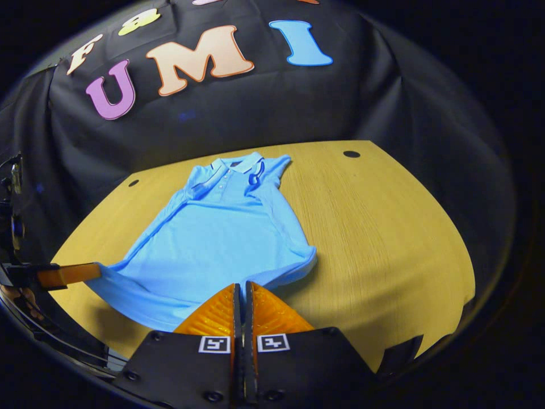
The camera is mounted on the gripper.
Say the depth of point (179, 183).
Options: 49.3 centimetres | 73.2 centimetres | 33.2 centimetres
49.3 centimetres
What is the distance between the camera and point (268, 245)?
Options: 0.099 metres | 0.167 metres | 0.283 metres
0.283 metres
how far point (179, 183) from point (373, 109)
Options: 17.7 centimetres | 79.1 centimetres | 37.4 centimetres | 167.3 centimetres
79.1 centimetres
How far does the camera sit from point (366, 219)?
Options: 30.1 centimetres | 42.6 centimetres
30.1 centimetres
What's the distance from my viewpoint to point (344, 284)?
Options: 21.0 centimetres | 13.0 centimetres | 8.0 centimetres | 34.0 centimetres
21.0 centimetres
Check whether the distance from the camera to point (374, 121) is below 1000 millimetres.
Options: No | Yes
Yes
